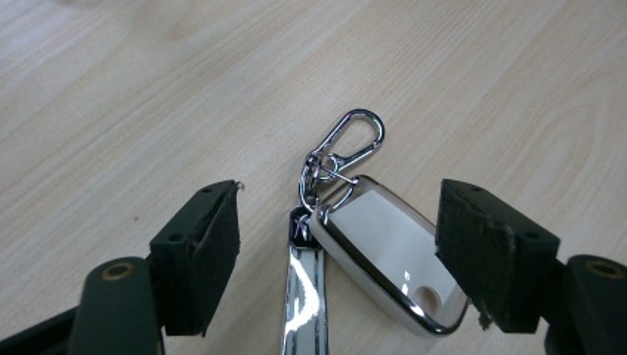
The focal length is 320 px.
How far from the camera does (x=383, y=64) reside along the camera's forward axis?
0.550 ft

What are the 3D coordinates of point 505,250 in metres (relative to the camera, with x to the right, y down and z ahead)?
(0.040, 0.015, 0.067)

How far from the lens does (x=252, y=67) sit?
158 mm

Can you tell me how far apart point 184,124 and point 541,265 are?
0.14m

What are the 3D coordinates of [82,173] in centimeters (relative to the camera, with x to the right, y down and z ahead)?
(-9.8, -0.2, 13.5)

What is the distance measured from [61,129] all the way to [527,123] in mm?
224

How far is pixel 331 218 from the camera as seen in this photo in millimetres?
122

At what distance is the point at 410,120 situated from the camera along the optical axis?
160 mm

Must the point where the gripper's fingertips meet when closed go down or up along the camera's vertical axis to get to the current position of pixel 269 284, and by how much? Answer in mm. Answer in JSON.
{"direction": "down", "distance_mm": 36}

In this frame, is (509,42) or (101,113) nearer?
(101,113)

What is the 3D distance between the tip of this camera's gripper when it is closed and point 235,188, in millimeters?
38

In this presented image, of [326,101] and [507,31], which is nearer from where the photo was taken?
[326,101]

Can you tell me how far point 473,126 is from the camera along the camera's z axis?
16.3 centimetres

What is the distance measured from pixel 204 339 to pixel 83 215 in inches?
2.78

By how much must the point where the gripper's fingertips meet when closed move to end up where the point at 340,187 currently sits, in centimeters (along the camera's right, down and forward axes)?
(0.2, -0.4, 2.1)

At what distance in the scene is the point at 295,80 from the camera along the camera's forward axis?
0.16 metres

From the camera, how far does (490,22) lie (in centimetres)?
18.4

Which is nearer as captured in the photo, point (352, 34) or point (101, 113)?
point (101, 113)

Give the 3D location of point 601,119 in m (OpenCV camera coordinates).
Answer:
(0.156, -0.032, 0.173)

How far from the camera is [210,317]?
0.07m

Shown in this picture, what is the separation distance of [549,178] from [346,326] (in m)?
0.12

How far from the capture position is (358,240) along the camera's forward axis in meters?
0.12

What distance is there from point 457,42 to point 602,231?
0.394 ft

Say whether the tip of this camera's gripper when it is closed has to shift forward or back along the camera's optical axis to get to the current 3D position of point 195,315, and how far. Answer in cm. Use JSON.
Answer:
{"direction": "back", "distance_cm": 4.6}

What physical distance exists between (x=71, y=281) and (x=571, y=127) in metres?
0.24
